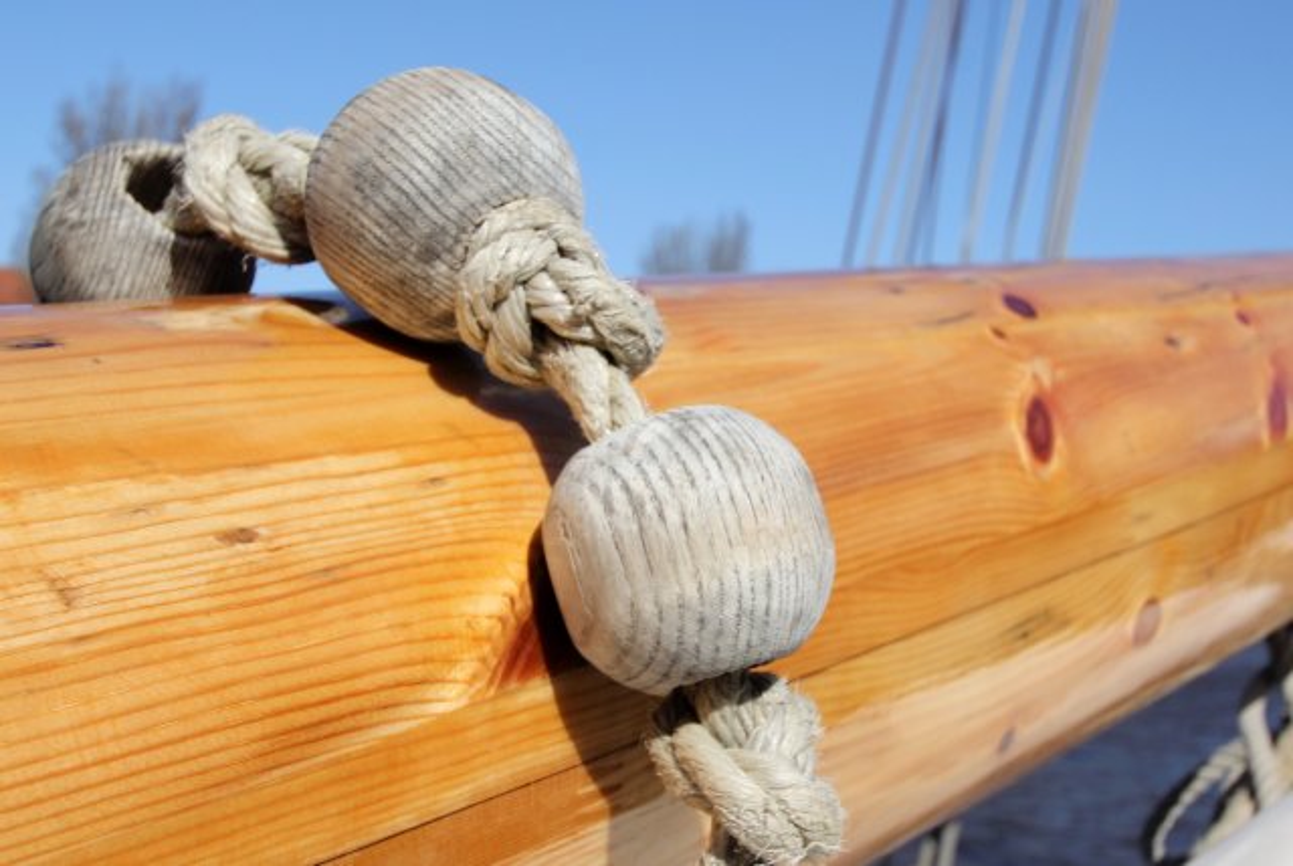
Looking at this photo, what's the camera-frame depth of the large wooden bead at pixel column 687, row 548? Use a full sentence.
The large wooden bead at pixel column 687, row 548 has a depth from the camera of 59.0 centimeters.

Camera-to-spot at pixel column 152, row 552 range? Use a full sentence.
The distance between the lens and the spot at pixel column 152, row 552 is 55.7 centimeters.

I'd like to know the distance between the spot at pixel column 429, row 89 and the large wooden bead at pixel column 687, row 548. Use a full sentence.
The real-world distance between the spot at pixel column 429, row 89 and the large wooden bead at pixel column 687, row 548 is approximately 15.6 centimeters.

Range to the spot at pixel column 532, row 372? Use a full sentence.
The camera sees the spot at pixel column 532, row 372 at a depth of 65.3 centimeters.

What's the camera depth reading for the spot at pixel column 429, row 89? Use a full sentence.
The distance between the camera and the spot at pixel column 429, row 89 comes out to 65.7 centimeters.

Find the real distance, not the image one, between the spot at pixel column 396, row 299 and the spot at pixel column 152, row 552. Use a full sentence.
The estimated distance from the spot at pixel column 152, row 552 to the spot at pixel column 396, row 299 is 12.9 centimeters.

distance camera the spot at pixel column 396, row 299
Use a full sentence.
In this image, the depth of the spot at pixel column 396, row 299 is roughly 65.9 centimeters.

